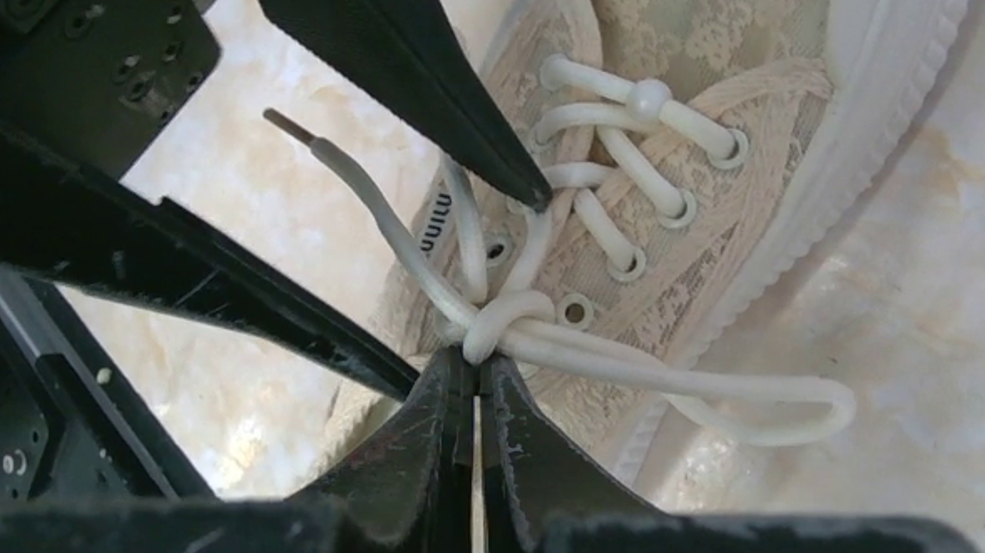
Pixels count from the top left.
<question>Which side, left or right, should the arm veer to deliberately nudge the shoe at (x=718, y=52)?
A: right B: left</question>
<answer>A</answer>
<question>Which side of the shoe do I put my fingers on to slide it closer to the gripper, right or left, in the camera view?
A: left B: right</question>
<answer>B</answer>
